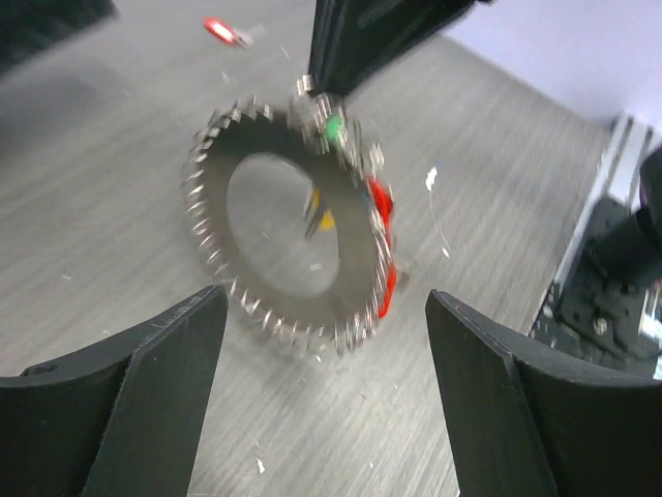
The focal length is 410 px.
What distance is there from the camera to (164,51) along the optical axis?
44.2cm

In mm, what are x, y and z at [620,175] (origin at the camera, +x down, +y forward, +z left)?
(-94, 504, -363)

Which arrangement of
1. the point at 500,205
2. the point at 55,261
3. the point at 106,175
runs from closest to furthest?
1. the point at 55,261
2. the point at 106,175
3. the point at 500,205

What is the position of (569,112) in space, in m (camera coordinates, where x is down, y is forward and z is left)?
(-0.192, 0.559, -0.332)

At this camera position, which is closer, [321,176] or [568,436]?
[568,436]

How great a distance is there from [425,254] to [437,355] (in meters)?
0.241

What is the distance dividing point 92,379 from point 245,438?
215mm

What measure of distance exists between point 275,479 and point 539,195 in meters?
0.390

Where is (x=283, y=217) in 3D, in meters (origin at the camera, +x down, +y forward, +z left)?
(-0.028, 0.356, 0.041)

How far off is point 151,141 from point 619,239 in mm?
438

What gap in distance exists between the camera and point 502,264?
0.382 metres

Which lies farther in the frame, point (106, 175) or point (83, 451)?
point (106, 175)

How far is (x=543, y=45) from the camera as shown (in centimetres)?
57.8

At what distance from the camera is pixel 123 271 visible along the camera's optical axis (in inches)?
11.76

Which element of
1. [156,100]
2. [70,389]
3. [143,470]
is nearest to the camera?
[70,389]

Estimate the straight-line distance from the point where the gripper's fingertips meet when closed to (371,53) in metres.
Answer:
0.105

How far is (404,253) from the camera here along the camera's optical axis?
36.4 centimetres

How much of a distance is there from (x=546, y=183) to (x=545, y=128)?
0.353 feet

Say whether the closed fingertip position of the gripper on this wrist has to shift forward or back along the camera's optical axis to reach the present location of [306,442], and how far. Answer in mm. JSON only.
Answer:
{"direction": "forward", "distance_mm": 114}

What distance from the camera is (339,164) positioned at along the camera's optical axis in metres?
0.185

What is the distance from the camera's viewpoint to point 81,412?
62 millimetres

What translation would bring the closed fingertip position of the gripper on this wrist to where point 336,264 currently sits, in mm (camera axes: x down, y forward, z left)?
(-5, 193, -7)

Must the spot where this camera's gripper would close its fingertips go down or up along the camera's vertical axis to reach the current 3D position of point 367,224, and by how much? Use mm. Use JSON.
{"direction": "up", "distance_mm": 29}

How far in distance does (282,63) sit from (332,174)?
0.345 meters

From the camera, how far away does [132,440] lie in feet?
0.258

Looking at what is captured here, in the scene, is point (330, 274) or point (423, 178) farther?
point (423, 178)

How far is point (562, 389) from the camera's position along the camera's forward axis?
0.206 feet
